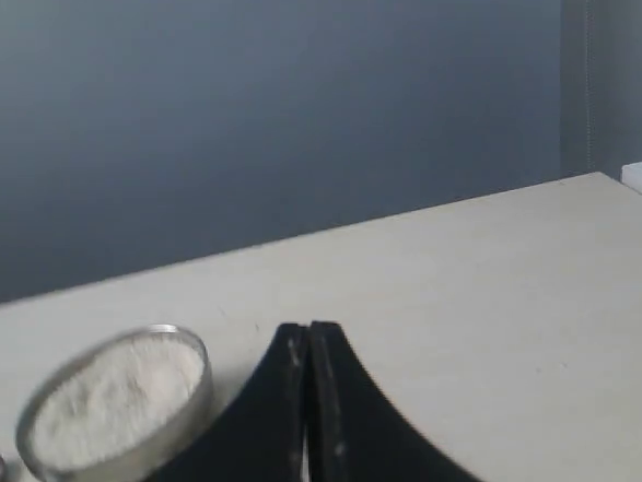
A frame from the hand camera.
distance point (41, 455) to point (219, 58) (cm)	62
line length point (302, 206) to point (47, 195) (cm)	42
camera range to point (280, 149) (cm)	89
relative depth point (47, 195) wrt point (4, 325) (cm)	22
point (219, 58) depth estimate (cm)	82
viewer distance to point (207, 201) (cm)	91
